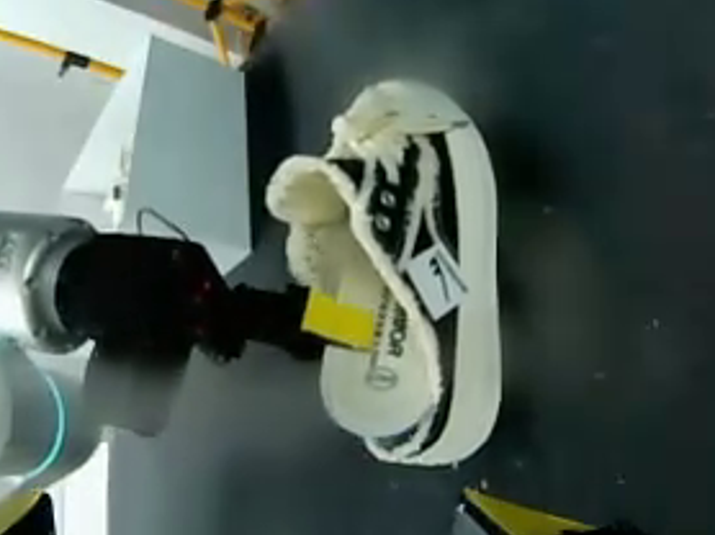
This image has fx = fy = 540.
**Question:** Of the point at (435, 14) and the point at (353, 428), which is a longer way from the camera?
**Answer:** point at (435, 14)

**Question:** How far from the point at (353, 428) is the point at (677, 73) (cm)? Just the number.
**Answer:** 27.0

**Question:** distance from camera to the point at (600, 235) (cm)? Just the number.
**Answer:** 27.6

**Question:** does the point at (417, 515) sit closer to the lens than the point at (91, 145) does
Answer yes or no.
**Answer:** yes

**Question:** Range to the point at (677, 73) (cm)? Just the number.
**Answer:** 25.3

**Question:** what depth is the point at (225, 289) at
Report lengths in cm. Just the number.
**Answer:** 30.7

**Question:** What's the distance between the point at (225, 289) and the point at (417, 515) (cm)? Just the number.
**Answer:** 18.3

